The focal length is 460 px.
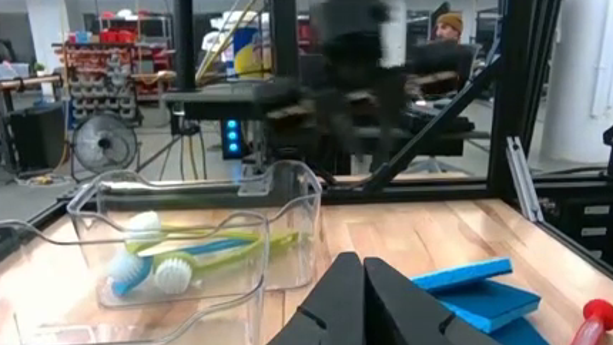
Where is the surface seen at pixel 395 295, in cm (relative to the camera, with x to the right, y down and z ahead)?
(1.6, 2.2, 8.2)

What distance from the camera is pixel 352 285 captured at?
0.09 m

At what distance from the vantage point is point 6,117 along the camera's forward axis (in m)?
3.90

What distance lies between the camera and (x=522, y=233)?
0.60 m

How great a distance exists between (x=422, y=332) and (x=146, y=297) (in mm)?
468

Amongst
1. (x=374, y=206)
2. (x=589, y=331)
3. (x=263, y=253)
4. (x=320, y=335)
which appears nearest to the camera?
(x=320, y=335)

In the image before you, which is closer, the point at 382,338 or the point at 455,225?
the point at 382,338

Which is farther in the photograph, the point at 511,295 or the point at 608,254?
the point at 608,254

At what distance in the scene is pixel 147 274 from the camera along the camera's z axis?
0.49 metres

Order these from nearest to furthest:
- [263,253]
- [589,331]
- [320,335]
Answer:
[320,335], [589,331], [263,253]

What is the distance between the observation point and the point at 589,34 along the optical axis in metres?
3.55

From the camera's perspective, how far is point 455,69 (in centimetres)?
43.6

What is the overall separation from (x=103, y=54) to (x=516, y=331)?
406.2 cm

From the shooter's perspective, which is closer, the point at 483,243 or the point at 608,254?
the point at 483,243

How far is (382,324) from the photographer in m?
0.08

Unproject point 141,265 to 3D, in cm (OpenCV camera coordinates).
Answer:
(-17.6, 10.0, 49.6)

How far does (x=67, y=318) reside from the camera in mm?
450

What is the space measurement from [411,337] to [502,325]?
0.36 m

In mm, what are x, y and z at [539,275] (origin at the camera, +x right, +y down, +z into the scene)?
(258, 114, 492)

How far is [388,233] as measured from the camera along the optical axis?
626mm

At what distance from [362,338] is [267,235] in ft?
1.55

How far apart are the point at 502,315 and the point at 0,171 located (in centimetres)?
459.4

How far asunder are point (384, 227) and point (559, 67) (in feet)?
12.44
